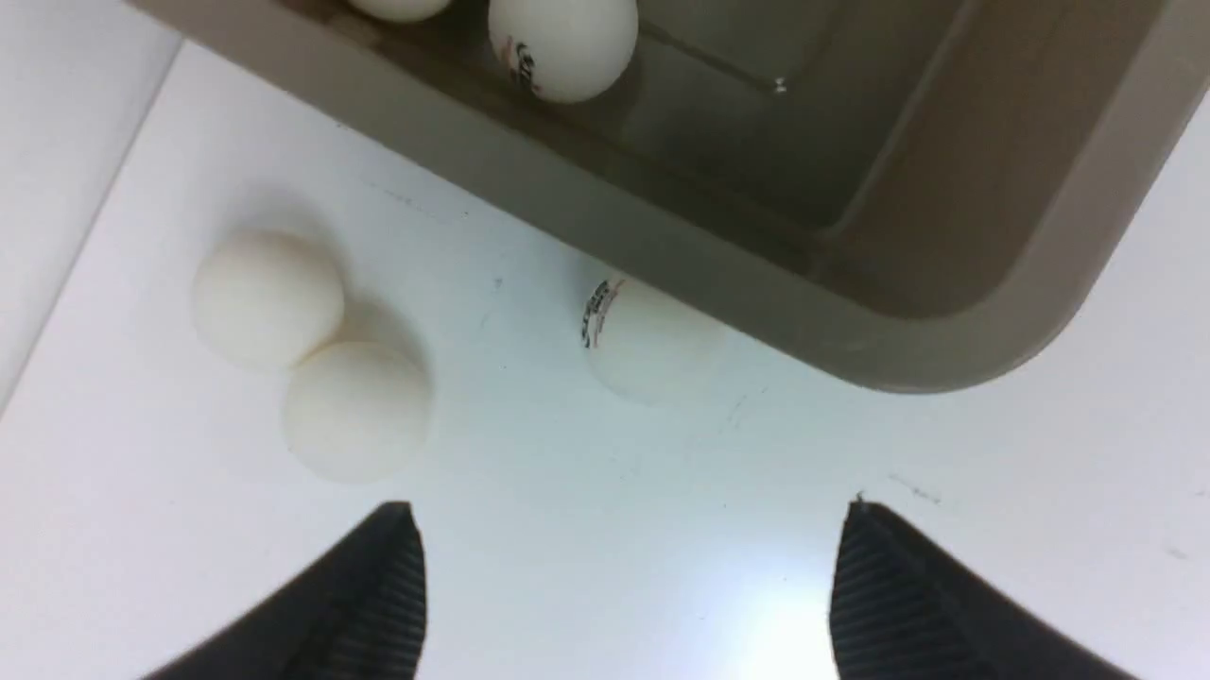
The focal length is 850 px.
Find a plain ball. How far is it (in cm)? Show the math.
Pixel: (359, 395)
Opposite edges: (283, 412), (428, 412)
Span in pixels = 428 − 283 = 145 px
Real span ≈ 3.9 cm
Distance = focal length × real span / span in pixels = 850 × 3.9 / 145 = 22.9 cm
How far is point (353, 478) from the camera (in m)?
0.232
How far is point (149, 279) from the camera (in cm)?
27.7
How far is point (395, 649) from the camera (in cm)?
10.6
